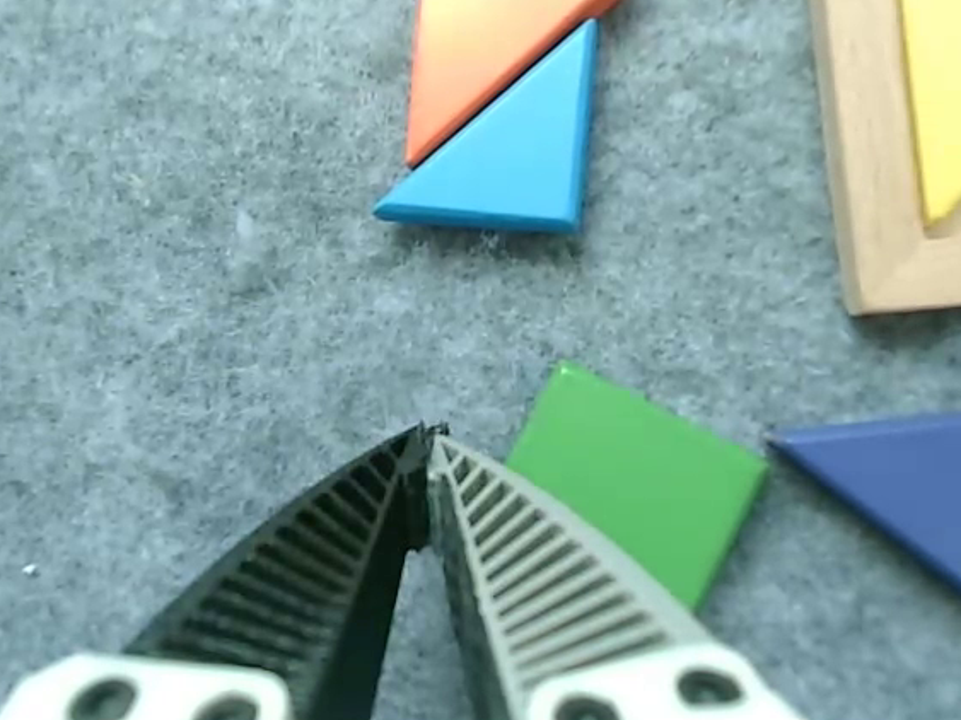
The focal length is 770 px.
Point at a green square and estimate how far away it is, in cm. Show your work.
Position in the image: (640, 480)
Endpoints: (523, 428), (735, 538)
Size in the image = sqrt((735 - 523)^2 + (538 - 428)^2) = 239 px
Actual size ≈ 3.5 cm
Depth = focal length * actual size / size in the image = 770 * 3.5 / 239 = 11.3 cm
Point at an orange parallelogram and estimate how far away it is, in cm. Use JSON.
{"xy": [512, 12], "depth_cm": 12.6}
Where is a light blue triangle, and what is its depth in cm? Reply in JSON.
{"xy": [512, 159], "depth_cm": 12.5}
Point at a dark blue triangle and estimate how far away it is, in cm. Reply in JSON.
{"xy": [914, 480], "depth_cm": 11.2}
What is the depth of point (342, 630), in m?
0.086
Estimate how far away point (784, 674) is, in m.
0.122
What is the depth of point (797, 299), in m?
0.124
